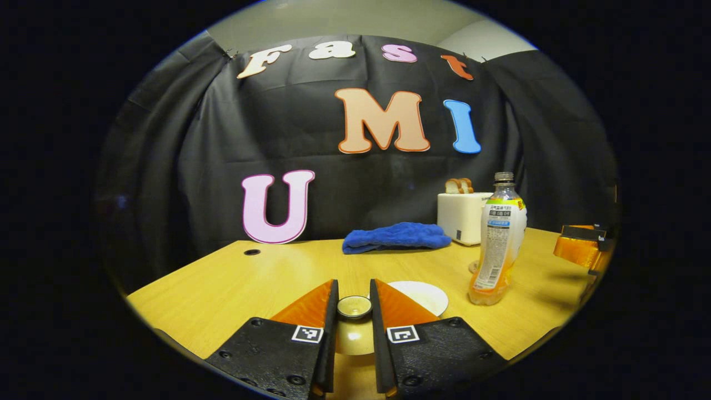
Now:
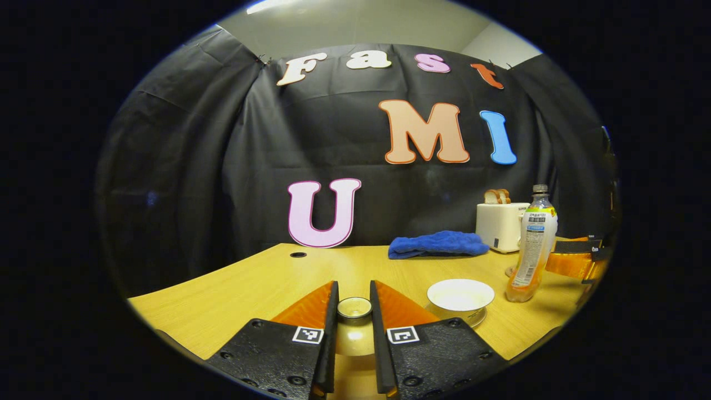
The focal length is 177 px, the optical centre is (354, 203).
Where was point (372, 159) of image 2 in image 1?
[326, 149]
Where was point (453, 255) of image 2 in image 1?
[412, 249]
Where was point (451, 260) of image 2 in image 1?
[409, 254]
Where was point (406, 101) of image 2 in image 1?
[364, 90]
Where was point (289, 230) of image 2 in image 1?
[243, 226]
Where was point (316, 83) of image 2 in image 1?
[275, 74]
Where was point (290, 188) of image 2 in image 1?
[243, 182]
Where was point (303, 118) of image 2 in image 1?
[259, 109]
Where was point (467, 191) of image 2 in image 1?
[427, 181]
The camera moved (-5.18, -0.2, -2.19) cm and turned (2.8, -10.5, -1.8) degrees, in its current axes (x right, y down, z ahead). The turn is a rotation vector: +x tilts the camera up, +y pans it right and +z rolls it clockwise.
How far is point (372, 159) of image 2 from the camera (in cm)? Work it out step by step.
Match in image 1: (326, 149)
Lens distortion: too large to triangulate
Depth ≈ 66.4 cm
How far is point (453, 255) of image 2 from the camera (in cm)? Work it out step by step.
Match in image 1: (412, 249)
Lens distortion: too large to triangulate
Depth ≈ 44.7 cm
